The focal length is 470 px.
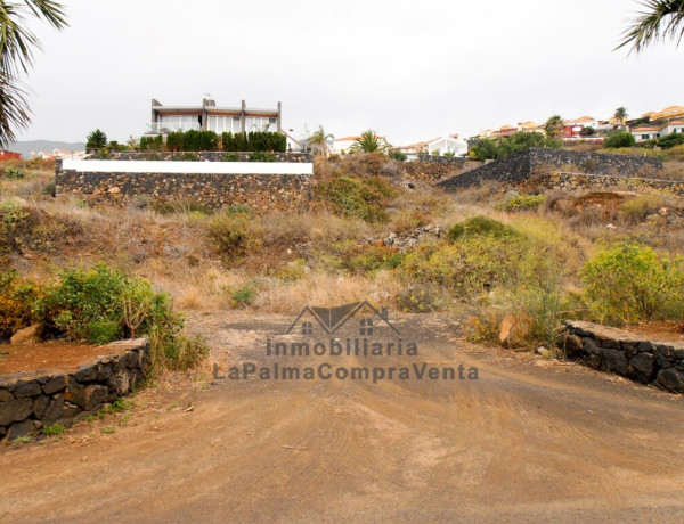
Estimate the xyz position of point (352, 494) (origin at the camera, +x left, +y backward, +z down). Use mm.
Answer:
(-72, -3119, 1542)

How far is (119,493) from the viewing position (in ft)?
10.2

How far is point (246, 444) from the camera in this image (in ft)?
12.9

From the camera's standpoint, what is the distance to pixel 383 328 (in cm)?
876

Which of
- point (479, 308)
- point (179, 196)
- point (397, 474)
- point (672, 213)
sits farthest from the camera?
point (179, 196)

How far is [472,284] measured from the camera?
1060 cm

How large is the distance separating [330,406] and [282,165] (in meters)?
18.2

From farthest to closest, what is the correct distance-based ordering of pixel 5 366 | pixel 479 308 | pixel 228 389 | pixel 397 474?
pixel 479 308, pixel 228 389, pixel 5 366, pixel 397 474

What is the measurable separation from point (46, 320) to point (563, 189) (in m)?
18.9

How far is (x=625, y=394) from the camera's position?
16.8 feet

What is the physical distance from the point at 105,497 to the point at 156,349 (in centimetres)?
279

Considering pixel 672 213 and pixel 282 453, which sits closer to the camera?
pixel 282 453

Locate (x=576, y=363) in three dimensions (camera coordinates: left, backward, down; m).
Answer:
(-3.10, -6.24, 1.35)

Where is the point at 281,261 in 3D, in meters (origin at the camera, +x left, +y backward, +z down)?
(1.99, -15.37, -0.02)

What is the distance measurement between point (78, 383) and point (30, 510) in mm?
1542

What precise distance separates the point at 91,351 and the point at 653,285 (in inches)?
279

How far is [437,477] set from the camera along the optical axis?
3.34 metres

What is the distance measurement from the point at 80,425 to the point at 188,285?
801cm

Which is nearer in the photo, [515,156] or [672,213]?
[672,213]

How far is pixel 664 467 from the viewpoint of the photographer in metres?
3.43

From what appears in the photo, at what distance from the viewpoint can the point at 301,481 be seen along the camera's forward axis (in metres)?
3.31

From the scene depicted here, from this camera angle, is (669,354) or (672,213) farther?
(672,213)

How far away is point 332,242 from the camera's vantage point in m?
16.1
